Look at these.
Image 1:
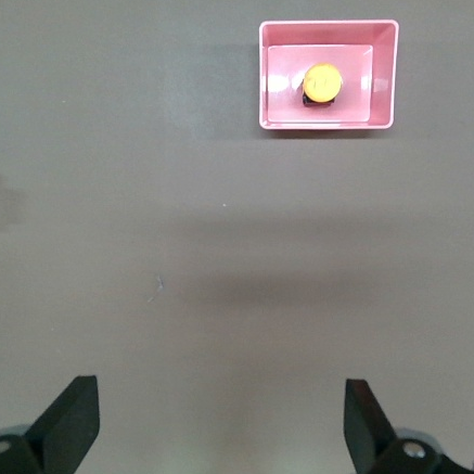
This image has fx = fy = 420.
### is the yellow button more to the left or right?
Right.

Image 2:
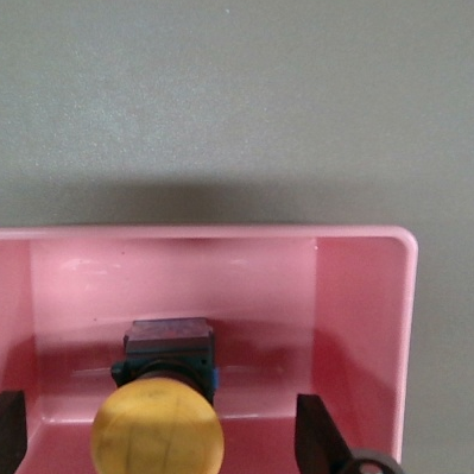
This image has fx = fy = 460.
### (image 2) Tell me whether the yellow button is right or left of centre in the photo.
Left.

